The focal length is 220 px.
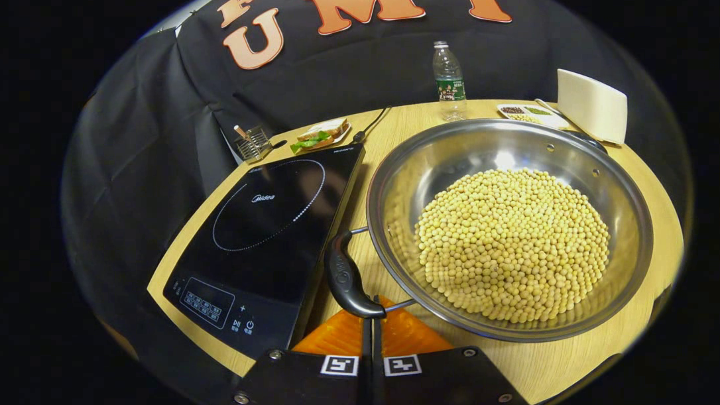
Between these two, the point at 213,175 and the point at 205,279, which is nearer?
the point at 205,279

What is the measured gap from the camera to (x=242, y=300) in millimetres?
153

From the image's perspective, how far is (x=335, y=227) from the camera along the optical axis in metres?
0.212

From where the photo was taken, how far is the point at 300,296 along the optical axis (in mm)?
148

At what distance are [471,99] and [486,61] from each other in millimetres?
182

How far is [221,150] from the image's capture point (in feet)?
2.547

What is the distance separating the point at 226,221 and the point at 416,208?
0.253 m

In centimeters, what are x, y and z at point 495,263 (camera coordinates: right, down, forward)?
(11.6, 5.9, 14.9)

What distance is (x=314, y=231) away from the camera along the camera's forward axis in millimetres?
202

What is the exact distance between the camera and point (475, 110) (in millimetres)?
455

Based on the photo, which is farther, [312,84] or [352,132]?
[312,84]

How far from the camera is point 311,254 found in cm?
18.0

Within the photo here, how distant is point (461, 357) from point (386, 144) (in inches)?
16.39

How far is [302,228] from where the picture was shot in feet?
0.685

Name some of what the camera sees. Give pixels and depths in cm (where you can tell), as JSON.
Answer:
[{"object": "plate", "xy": [343, 136], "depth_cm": 47.9}, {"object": "pot handle", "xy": [346, 283]}, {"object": "wire holder", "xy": [252, 142]}, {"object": "water bottle", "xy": [449, 81]}, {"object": "induction cooktop", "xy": [270, 229], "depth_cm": 22.1}, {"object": "white appliance", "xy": [591, 105]}]

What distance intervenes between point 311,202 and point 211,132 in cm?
84.0

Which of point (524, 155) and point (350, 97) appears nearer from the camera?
point (524, 155)

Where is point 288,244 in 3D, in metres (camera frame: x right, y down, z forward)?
(-0.070, 0.046, 0.195)
